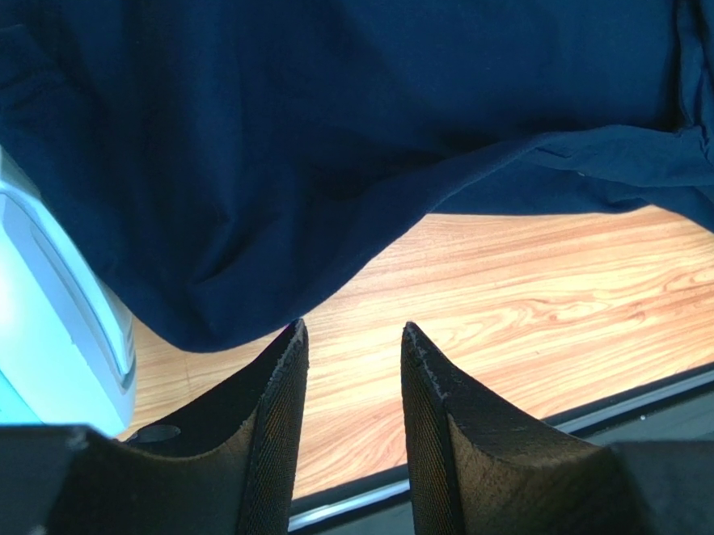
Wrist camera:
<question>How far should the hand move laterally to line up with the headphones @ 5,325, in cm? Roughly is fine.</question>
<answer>My estimate is 10cm left.</answer>
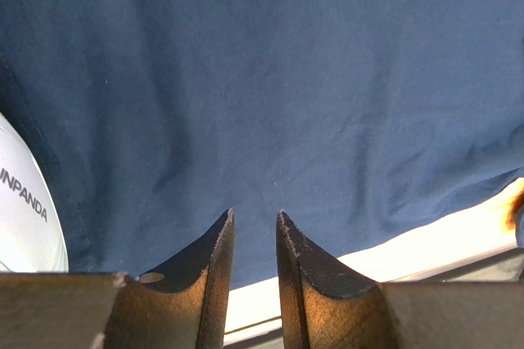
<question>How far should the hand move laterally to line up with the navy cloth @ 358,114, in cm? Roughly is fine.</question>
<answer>My estimate is 7cm right.</answer>
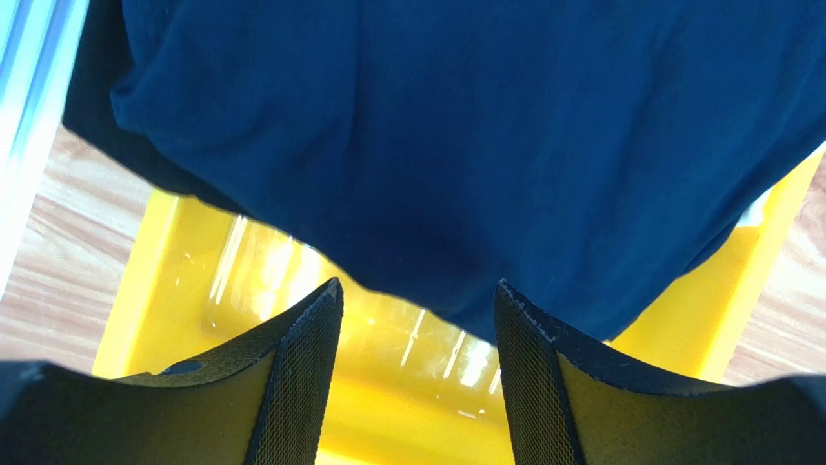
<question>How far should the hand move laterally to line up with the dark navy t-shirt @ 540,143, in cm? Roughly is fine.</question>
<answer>My estimate is 5cm right.</answer>
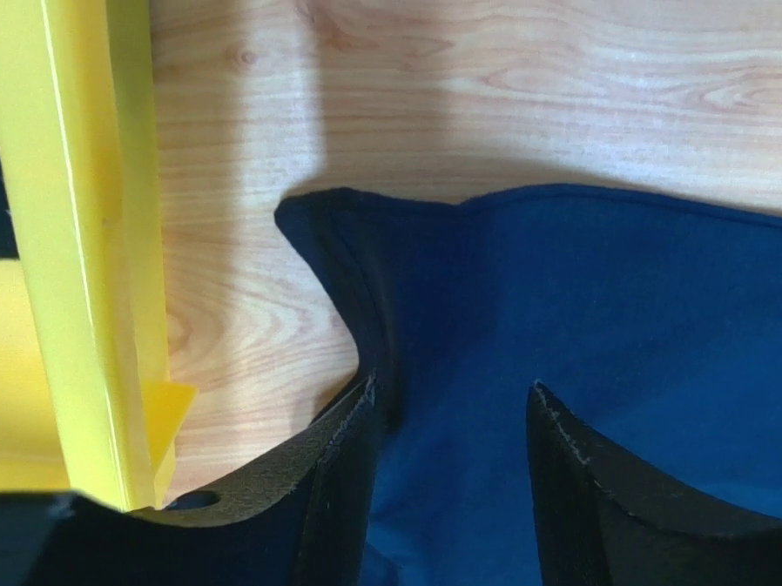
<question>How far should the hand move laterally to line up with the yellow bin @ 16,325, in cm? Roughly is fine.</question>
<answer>My estimate is 13cm left.</answer>
